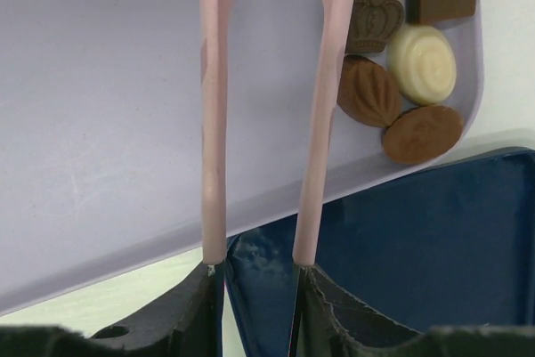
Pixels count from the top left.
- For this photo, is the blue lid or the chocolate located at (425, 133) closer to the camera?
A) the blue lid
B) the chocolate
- B) the chocolate
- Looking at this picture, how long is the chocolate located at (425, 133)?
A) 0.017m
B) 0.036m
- B) 0.036m
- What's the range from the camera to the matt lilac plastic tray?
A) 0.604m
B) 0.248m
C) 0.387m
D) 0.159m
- D) 0.159m
